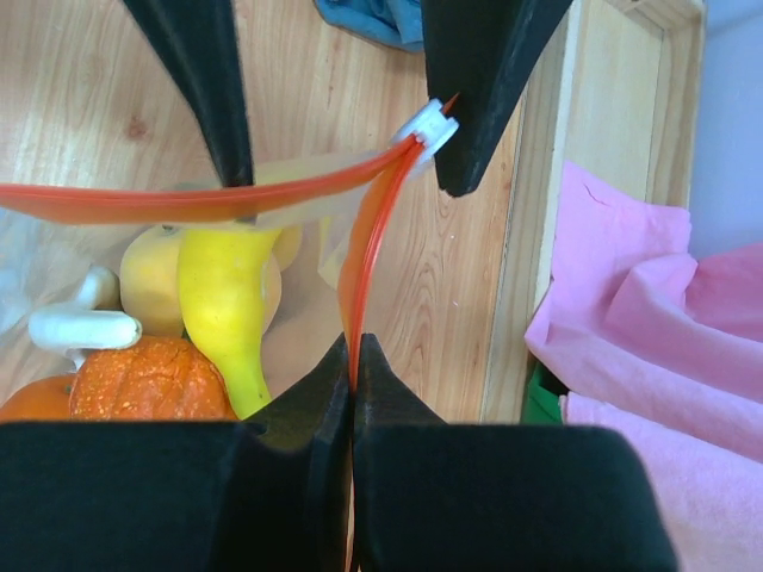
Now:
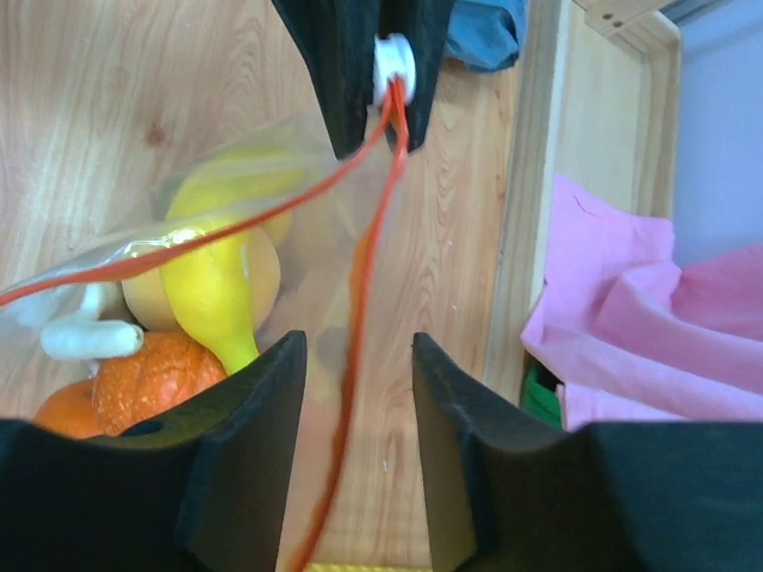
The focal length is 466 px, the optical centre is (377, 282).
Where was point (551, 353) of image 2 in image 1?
[556, 355]
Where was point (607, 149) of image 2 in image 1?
[621, 134]
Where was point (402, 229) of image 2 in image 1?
[401, 223]
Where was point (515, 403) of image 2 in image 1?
[518, 404]
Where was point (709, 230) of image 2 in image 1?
[729, 220]
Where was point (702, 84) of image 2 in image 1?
[727, 61]
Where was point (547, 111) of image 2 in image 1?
[557, 95]
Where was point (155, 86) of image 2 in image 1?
[135, 75]
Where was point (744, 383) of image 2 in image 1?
[762, 392]
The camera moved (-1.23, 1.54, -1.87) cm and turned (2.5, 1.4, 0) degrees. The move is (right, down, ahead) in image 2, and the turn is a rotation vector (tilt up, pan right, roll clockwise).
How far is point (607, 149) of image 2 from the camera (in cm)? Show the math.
In image 1: (621, 134)
Lens distortion: small
Corrected for the turn = (621, 134) rotated by (-2.5, -1.4, 0) degrees = (604, 158)
Parallax in y = 158 − 149 = 9 px, too small to triangulate
Depth by eye ≈ 60.1 cm
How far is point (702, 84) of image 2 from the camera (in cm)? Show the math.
In image 1: (727, 61)
Lens distortion: small
Corrected for the turn = (727, 61) rotated by (-2.5, -1.4, 0) degrees = (703, 89)
Parallax in y = 89 − 84 = 5 px, too small to triangulate
Depth by eye ≈ 61.1 cm
